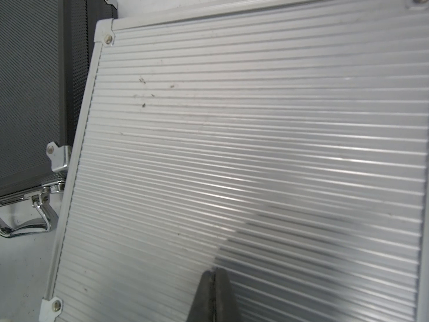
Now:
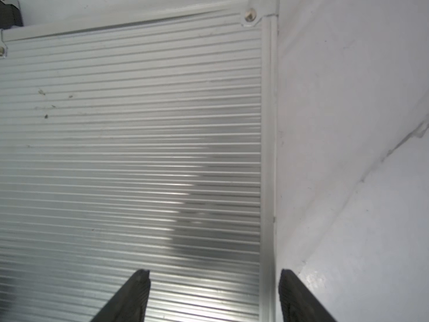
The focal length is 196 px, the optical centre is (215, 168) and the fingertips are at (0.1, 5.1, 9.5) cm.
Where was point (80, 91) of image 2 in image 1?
[183, 81]
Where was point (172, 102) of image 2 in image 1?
[295, 99]
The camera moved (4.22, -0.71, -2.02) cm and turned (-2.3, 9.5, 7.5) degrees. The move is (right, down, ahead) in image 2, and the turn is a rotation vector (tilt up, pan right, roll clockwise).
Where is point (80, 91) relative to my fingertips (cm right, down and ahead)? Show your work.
In image 1: (183, 81)
Lens distortion: small
Corrected for the turn = (183, 81) rotated by (2.3, -9.5, -7.5) degrees = (135, 74)
Parallax in x = 135 - 80 = 55 px
Pixels from centre = 135 - 215 = -80 px
Depth = (focal length × move right - pixels from centre × move ahead) / parallax = (196 × 4.22 - (-80) × (-2.02)) / 55 = (827.12 - 161.6) / 55 = 665.52 / 55 = 12.1 cm
Right of the camera ≈ -8.4 cm
Down from the camera ≈ -4.4 cm
Offset = (right, down, depth) - fingertips = (-8.4, -4.4, 12.1) - (0.1, 5.1, 9.5) = (-8.5, -9.5, 2.6) cm
Would the fingertips close on that exact spot? no
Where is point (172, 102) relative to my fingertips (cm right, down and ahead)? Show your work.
In image 1: (295, 99)
Lens distortion: small
Corrected for the turn = (295, 99) rotated by (2.3, -9.5, -7.5) degrees = (251, 86)
Parallax in x = 251 - 172 = 79 px
Pixels from centre = 251 - 215 = 36 px
Depth = (focal length × move right - pixels from centre × move ahead) / parallax = (196 × 4.22 - 36 × (-2.02)) / 79 = (827.12 - (-72.72)) / 79 = 899.84 / 79 = 11.4 cm
Right of the camera ≈ -2.5 cm
Down from the camera ≈ -3.6 cm
Offset = (right, down, depth) - fingertips = (-2.5, -3.6, 11.4) - (0.1, 5.1, 9.5) = (-2.6, -8.7, 1.9) cm
Would the fingertips close on that exact spot? no
